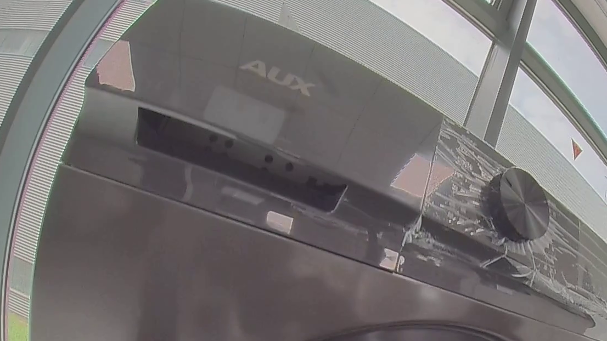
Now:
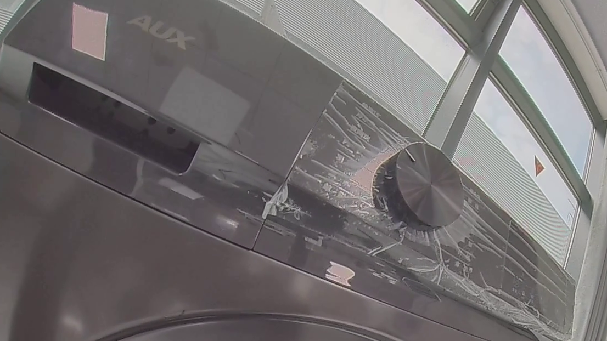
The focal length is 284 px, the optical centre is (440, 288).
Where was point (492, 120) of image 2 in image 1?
[526, 107]
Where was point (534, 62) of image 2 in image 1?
[560, 44]
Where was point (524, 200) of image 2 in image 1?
[565, 184]
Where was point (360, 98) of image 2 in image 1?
[458, 129]
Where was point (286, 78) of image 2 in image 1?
[400, 119]
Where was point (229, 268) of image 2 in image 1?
[374, 290]
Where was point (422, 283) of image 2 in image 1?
[519, 287]
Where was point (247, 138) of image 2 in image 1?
[383, 178]
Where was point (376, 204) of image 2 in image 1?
[486, 225]
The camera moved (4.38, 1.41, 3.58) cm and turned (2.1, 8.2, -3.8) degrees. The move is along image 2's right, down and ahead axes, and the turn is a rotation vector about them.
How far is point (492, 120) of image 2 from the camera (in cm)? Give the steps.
In image 1: (526, 107)
Lens distortion: too large to triangulate
Depth by eye ≈ 129.7 cm
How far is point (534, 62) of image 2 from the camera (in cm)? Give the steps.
In image 1: (560, 44)
Lens distortion: too large to triangulate
Depth by eye ≈ 144.1 cm
